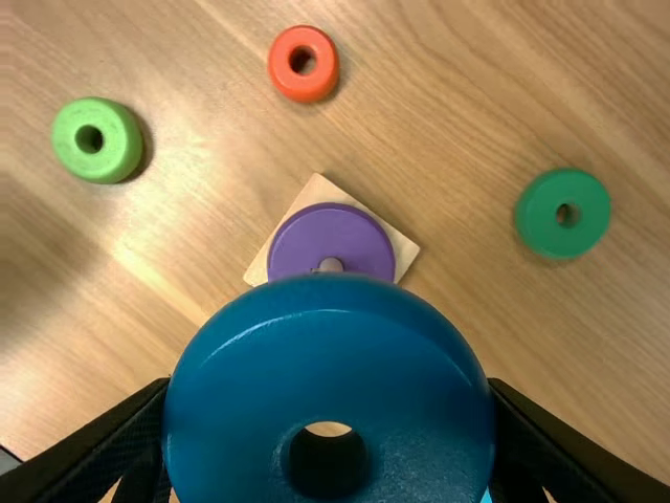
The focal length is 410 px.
Of the point at (465, 357) and the point at (185, 70), which lies nearer to the camera? Answer: point at (465, 357)
Looking at this photo, what's the depth of the point at (163, 221) (meters)? Leave out the unit. Answer: 0.276
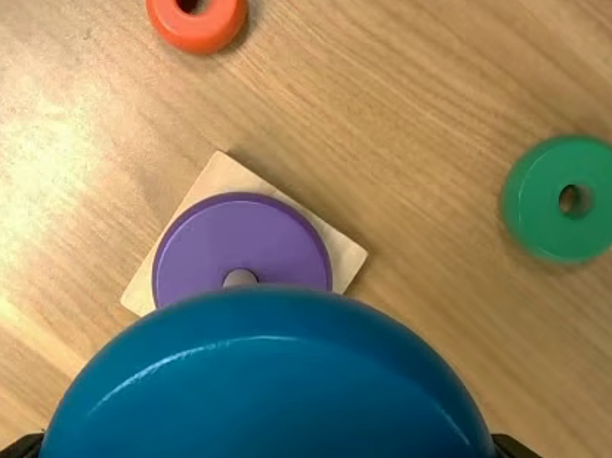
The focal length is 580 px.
Of the point at (331, 349) and the point at (562, 223), which lies nearer to the camera? Answer: point at (331, 349)
Looking at this photo, what's the depth of the point at (170, 253) (meters)? Leave out the unit. Answer: 0.236
